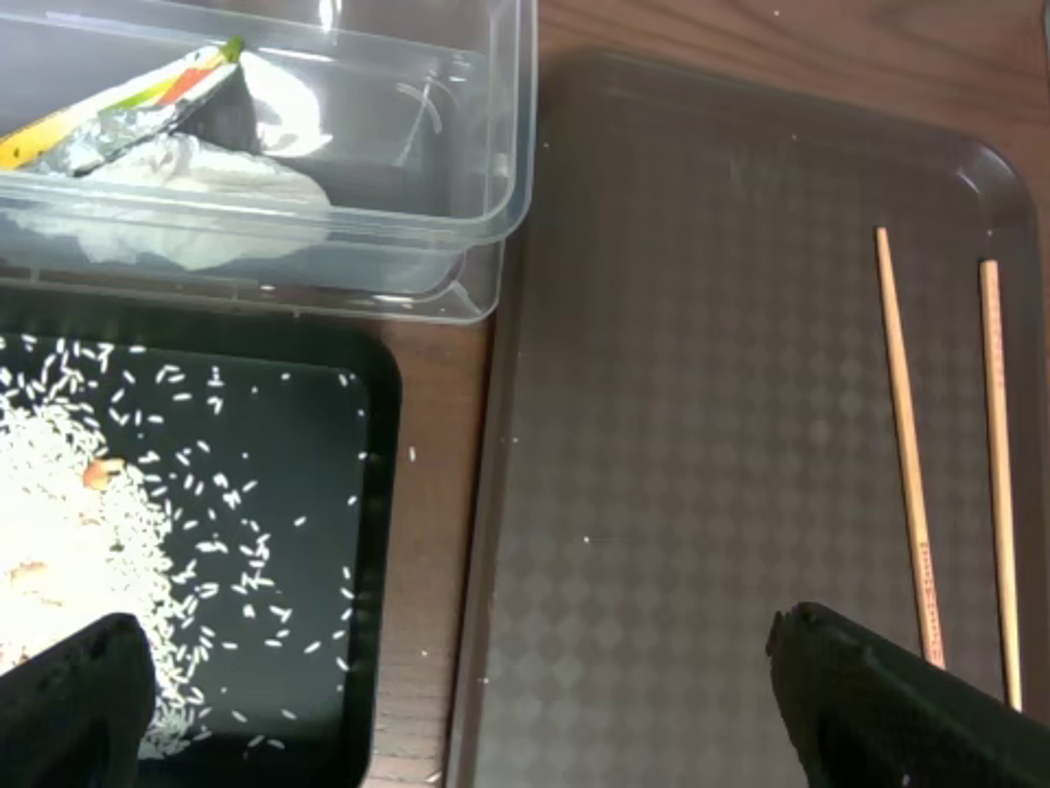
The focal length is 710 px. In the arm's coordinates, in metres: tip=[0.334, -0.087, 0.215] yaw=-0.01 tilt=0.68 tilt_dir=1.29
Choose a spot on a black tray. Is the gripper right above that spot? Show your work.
Black tray: at (302, 434)
Spot straight below the gripper: (348, 569)
Gap right in the picture ≈ -0.023 m
Gap up in the picture ≈ 0.058 m
Picture right, in the arm's axes = (cos(yaw), sin(yaw)) = (cos(-0.01), sin(-0.01)) = (1.000, -0.010)
Picture up, in the arm's axes = (-sin(yaw), cos(yaw)) = (0.010, 1.000)
Move = gap right × picture right + gap up × picture up = -0.023 × (1.000, -0.010) + 0.058 × (0.010, 1.000) = (-0.022, 0.058) m
Target = tip + move = (0.334, -0.087) + (-0.022, 0.058) = (0.312, -0.029) m
Distance to move = √((-0.022)² + 0.058²) = 0.062 m
Lined up (within 0.02 m)? 0.062 ≥ 0.02, so no
